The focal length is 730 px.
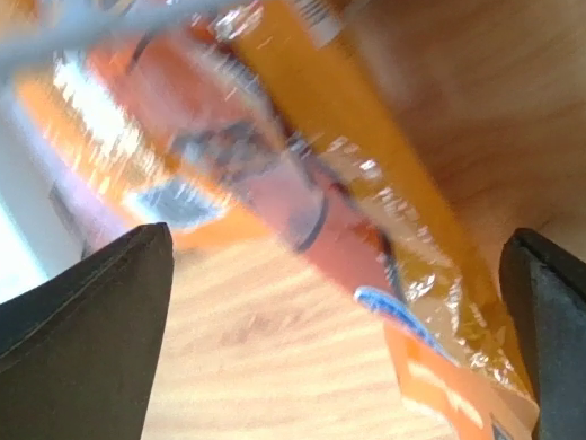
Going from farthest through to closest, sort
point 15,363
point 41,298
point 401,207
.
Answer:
point 401,207, point 41,298, point 15,363

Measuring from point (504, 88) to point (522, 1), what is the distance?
18mm

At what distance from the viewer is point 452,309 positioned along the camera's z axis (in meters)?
0.137

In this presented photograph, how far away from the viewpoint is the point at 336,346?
0.222 m

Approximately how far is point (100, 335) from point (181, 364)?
0.675 feet

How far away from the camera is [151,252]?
0.141 meters

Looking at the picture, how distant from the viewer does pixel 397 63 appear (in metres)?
0.152

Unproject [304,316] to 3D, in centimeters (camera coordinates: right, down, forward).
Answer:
(0.4, 2.9, 22.6)

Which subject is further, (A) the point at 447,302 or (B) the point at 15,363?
(A) the point at 447,302

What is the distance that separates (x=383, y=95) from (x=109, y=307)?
0.251 feet

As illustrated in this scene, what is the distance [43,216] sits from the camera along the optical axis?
228 millimetres

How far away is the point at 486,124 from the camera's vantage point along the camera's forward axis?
0.471 feet

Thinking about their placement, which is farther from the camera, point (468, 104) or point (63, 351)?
point (468, 104)

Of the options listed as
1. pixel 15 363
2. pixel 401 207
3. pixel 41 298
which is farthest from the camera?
pixel 401 207

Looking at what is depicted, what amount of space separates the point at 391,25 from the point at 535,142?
0.126ft

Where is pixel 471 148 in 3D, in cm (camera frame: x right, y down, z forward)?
(3.7, -1.5, 14.9)

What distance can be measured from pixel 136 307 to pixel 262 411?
15.8 centimetres

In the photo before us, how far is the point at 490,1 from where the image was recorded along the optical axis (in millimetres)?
129

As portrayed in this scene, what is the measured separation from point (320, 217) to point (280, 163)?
1.3 cm

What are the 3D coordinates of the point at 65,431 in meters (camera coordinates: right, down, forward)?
(-0.030, 0.028, 0.100)

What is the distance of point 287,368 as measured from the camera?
0.249 metres

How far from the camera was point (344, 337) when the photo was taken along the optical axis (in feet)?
0.709
